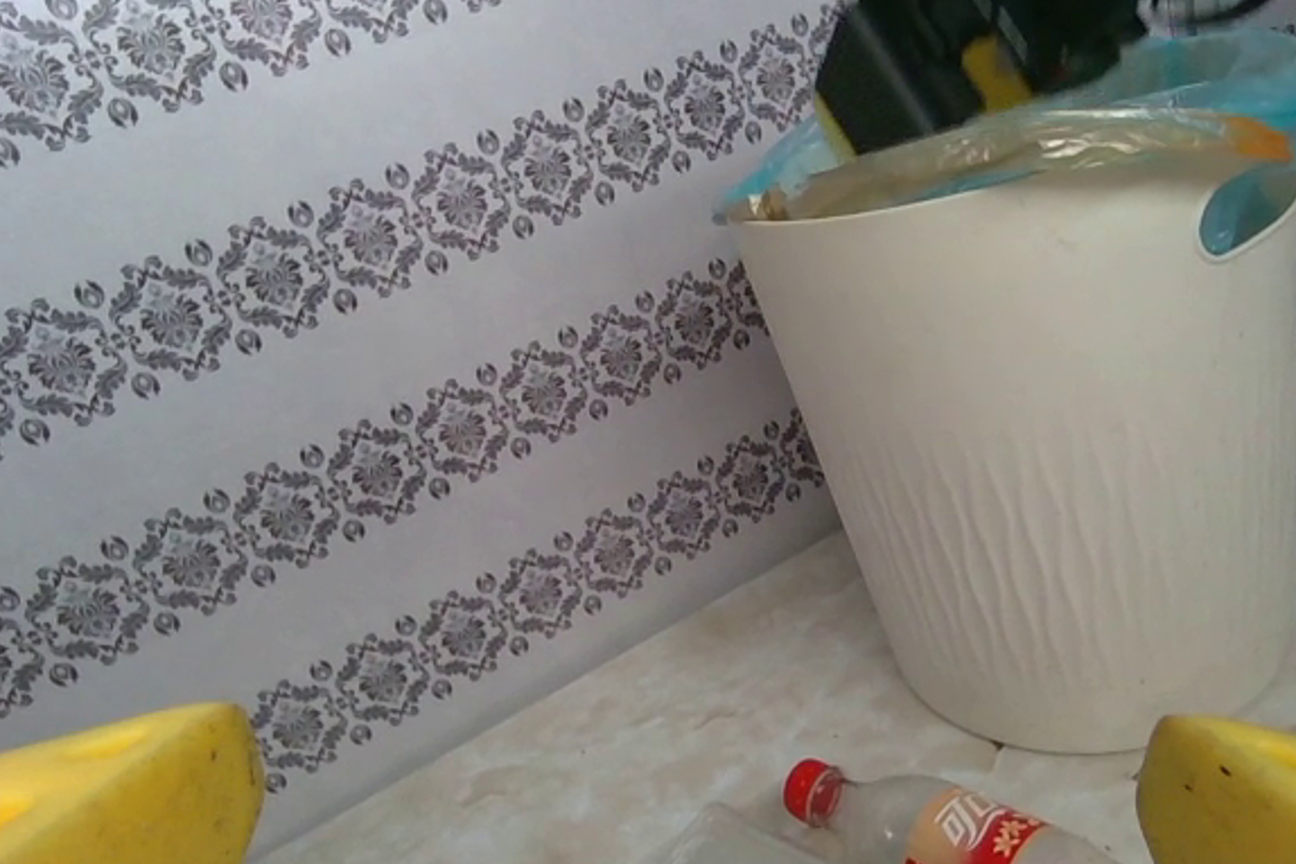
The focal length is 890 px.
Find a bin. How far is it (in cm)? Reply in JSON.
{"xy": [1069, 470], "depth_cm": 36.4}
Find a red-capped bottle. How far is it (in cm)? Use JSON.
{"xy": [978, 853], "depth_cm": 35.0}
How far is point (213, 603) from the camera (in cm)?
54.3
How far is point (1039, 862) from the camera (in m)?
0.346
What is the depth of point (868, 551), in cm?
46.4
